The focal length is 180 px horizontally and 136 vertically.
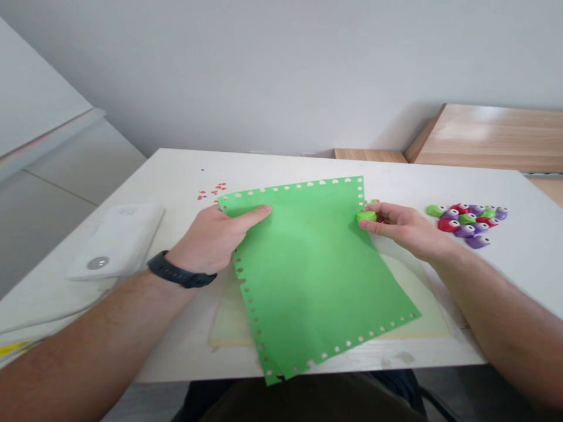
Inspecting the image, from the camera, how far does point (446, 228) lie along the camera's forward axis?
289 mm

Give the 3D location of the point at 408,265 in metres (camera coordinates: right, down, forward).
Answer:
(0.207, 0.119, 0.264)

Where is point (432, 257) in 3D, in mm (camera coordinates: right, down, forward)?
(192, 80, 199)

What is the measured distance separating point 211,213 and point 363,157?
3.081 ft

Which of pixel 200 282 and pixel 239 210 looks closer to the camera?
pixel 200 282

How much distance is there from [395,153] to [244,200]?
1039 mm

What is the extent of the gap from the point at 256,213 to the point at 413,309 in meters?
0.282

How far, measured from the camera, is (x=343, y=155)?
3.036 ft

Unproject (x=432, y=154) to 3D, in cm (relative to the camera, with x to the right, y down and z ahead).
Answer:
(103.2, -52.3, 105.6)

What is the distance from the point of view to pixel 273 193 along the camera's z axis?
26.9cm

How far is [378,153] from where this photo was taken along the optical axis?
3.036 ft

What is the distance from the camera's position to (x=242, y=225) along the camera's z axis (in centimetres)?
23.4

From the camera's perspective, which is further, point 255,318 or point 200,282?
point 255,318

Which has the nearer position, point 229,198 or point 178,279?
point 178,279

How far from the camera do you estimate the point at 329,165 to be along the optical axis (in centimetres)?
45.2

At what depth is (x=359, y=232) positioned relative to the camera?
0.287 meters

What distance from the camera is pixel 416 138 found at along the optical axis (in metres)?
0.811

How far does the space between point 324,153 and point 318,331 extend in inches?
38.62

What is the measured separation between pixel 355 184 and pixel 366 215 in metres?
0.070

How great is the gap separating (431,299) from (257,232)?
287mm

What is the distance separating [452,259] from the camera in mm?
183
